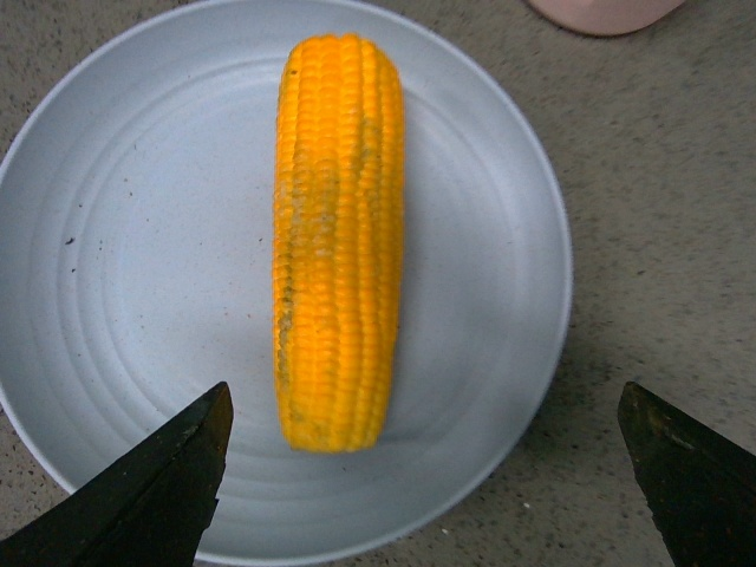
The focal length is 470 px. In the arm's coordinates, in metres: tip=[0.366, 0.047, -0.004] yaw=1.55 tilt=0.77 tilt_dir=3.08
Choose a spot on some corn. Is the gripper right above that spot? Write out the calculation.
Corn: at (339, 136)
Going straight down, the gripper lands at: (392, 399)
Offset right in the picture ≈ -0.021 m
Offset up in the picture ≈ 0.084 m
Picture right, in the arm's axes = (cos(yaw), sin(yaw)) = (cos(1.55), sin(1.55)) = (0.021, 1.000)
Picture up, in the arm's axes = (-sin(yaw), cos(yaw)) = (-1.000, 0.021)
Move = offset right × picture right + offset up × picture up = -0.021 × (0.021, 1.000) + 0.084 × (-1.000, 0.021) = (-0.084, -0.019) m
Target = tip + move = (0.366, 0.047) + (-0.084, -0.019) = (0.282, 0.028) m
Distance to move = √((-0.084)² + (-0.019)²) = 0.086 m
Lined up (within 0.02 m)? 0.086 ≥ 0.02, so no
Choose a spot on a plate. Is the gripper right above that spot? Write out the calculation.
Plate: at (137, 171)
Going straight down, the gripper lands at: (392, 399)
Offset right in the picture ≈ -0.108 m
Offset up in the picture ≈ 0.092 m
Picture right, in the arm's axes = (cos(yaw), sin(yaw)) = (cos(1.55), sin(1.55)) = (0.021, 1.000)
Picture up, in the arm's axes = (-sin(yaw), cos(yaw)) = (-1.000, 0.021)
Move = offset right × picture right + offset up × picture up = -0.108 × (0.021, 1.000) + 0.092 × (-1.000, 0.021) = (-0.094, -0.106) m
Target = tip + move = (0.366, 0.047) + (-0.094, -0.106) = (0.272, -0.059) m
Distance to move = √((-0.094)² + (-0.106)²) = 0.142 m
Lined up (within 0.02 m)? 0.142 ≥ 0.02, so no
